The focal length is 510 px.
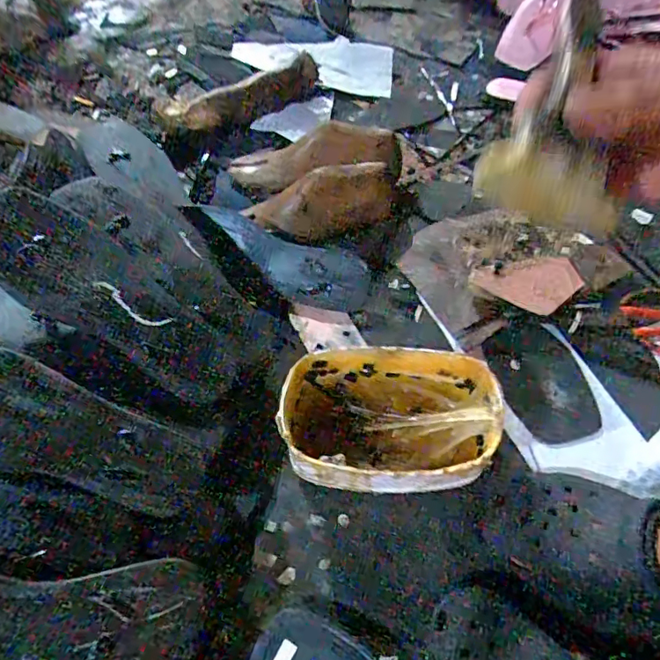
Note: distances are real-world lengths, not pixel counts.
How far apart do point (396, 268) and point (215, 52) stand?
1.789 feet

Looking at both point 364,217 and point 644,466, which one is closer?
point 644,466

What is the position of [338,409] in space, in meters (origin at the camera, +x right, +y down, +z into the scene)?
(0.008, 0.081, 0.515)

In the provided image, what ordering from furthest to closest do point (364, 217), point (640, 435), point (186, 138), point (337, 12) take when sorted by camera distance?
point (337, 12) > point (186, 138) > point (364, 217) > point (640, 435)

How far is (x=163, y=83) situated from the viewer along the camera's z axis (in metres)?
0.854

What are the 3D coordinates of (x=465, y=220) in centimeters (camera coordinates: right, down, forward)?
(18.0, -14.6, 67.5)

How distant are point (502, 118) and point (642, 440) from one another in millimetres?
546

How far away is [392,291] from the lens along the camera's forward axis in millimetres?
626

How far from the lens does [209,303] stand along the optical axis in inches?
22.74

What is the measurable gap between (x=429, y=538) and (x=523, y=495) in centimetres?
10.1

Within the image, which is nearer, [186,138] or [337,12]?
[186,138]

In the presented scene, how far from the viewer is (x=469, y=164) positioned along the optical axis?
778mm

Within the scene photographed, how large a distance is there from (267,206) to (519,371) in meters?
0.372

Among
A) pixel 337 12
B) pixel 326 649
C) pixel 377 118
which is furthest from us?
pixel 337 12

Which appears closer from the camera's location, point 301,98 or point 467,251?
point 467,251

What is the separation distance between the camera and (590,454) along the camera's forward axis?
53.0 cm

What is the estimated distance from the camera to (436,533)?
48.8cm

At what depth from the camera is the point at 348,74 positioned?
33.82 inches

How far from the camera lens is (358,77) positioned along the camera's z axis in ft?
2.826

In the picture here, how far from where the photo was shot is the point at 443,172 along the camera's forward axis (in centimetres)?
77.4

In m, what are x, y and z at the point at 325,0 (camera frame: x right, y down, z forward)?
(-0.010, -0.685, 1.054)

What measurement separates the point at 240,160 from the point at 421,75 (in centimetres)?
37.0

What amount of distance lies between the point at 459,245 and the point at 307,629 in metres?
0.468
